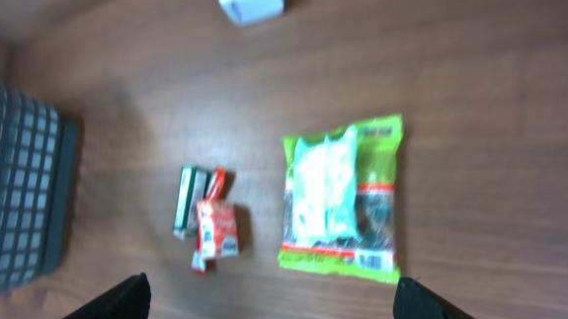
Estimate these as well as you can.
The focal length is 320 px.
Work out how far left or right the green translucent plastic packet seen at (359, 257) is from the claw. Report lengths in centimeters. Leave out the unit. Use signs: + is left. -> -9.4
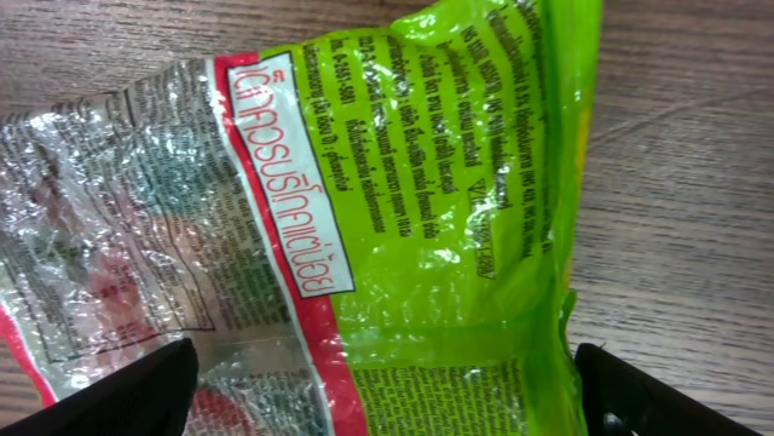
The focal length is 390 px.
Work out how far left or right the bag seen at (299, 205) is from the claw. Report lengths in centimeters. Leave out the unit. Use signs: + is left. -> +1.8
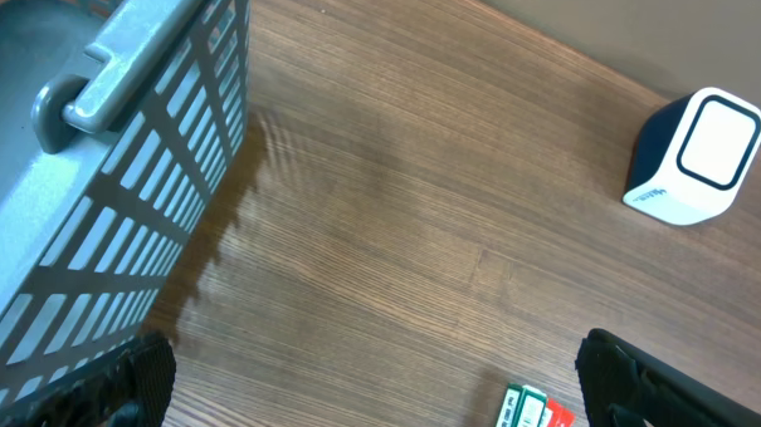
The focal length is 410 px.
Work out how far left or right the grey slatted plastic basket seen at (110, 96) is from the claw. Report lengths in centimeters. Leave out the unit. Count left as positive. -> +7.5
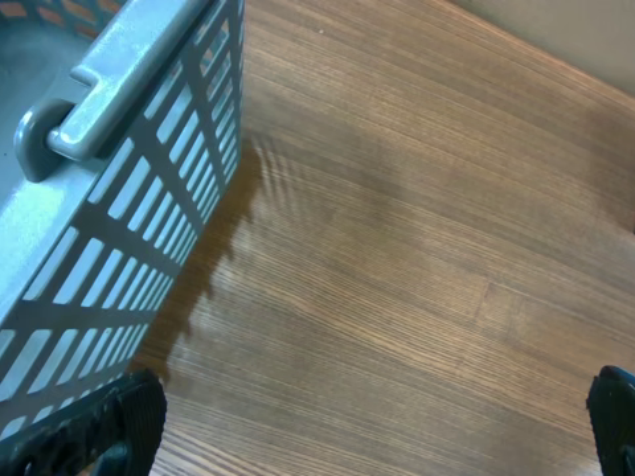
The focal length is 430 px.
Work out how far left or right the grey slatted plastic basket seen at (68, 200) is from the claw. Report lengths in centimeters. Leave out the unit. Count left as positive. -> +7.8
